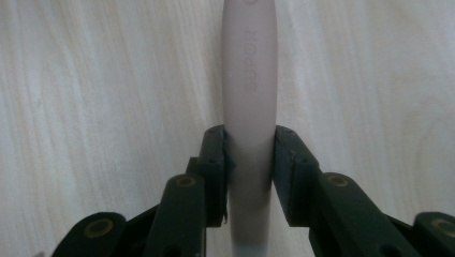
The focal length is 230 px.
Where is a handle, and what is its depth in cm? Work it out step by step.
Location: (249, 107)
Edges: (225, 128), (274, 128)
Apparent span = 274 - 225 = 49 px
Actual span ≈ 1.9 cm
Depth = focal length × actual span / apparent span = 230 × 1.9 / 49 = 8.9 cm
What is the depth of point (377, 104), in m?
0.127
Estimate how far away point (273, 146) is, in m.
0.093
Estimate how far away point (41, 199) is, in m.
0.121
